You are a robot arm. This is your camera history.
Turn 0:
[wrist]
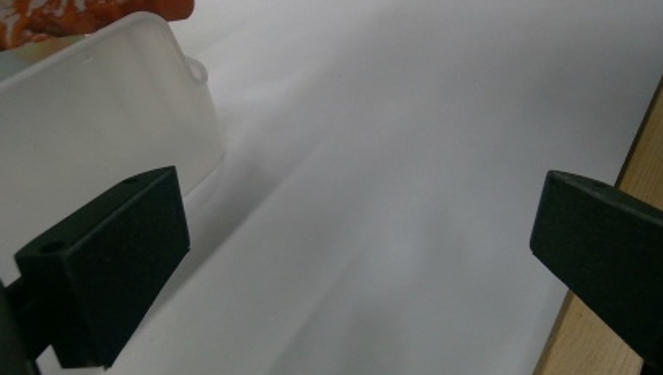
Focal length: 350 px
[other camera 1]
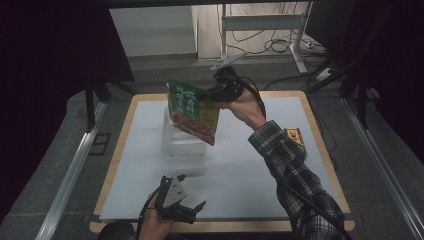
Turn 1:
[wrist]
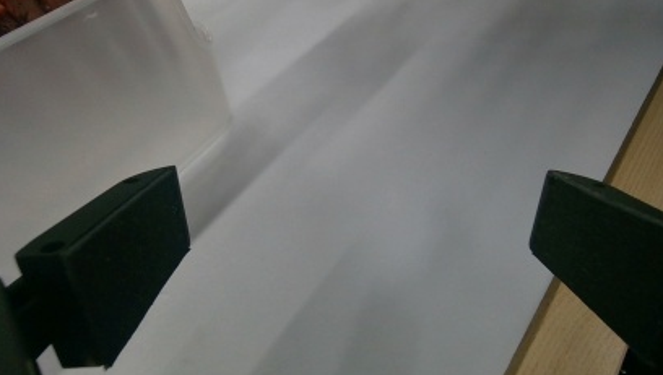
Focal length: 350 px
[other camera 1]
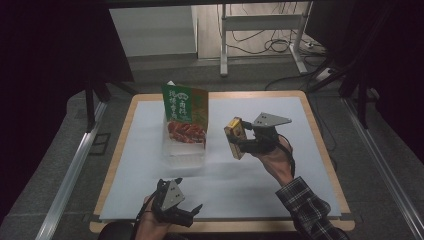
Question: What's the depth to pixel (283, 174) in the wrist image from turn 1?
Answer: 18 cm

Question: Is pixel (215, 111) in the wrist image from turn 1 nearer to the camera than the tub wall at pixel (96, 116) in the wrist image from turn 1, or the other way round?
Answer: the tub wall at pixel (96, 116) in the wrist image from turn 1

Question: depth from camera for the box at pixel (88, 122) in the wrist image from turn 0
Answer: 13 cm

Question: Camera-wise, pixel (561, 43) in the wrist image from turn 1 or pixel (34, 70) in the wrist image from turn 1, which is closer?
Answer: pixel (34, 70) in the wrist image from turn 1

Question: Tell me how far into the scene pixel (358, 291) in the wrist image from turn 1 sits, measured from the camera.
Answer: 14 cm

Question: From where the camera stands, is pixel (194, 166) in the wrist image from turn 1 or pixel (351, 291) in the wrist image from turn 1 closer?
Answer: pixel (351, 291) in the wrist image from turn 1

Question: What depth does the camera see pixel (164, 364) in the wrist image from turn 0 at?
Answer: 14 cm

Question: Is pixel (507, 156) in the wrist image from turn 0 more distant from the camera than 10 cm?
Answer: yes

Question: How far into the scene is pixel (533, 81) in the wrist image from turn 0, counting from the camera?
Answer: 22 cm

